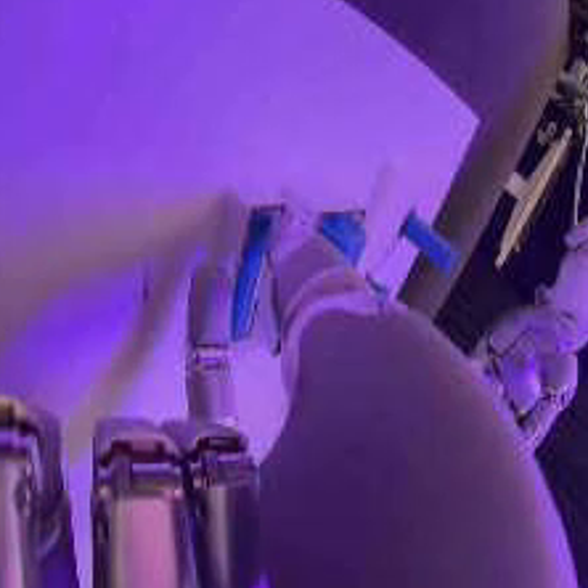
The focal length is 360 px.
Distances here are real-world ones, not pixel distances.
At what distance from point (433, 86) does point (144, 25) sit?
0.610 feet

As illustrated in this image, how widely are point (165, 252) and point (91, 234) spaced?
0.030 meters

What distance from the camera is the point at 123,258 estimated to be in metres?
0.109

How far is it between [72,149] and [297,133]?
0.291ft

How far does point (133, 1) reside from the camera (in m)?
0.075

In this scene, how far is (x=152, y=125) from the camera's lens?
0.316 ft

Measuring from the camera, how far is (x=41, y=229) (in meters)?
0.082

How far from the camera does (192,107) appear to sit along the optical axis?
104mm

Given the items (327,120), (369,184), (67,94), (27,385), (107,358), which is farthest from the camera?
(369,184)

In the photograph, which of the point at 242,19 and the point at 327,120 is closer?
the point at 242,19

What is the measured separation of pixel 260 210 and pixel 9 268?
0.292 ft

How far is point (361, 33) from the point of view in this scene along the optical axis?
142mm

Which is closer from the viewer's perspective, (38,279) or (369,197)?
(38,279)

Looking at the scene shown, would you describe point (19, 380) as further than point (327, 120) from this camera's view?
No

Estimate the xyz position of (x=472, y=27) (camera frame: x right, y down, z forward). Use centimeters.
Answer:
(12.4, -15.5, 21.6)

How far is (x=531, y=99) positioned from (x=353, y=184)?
1.493ft

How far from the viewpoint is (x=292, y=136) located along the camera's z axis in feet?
0.469

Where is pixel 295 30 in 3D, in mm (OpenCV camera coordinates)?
(1, -76, 118)

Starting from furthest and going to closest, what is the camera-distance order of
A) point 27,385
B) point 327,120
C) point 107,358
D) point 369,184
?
point 369,184 → point 327,120 → point 107,358 → point 27,385

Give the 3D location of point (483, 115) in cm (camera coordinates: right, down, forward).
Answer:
(18.3, -14.6, 31.4)

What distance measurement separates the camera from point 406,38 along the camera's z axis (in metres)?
0.167

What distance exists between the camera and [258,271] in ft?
0.492

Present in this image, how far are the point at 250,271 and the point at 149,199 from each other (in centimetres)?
5.3
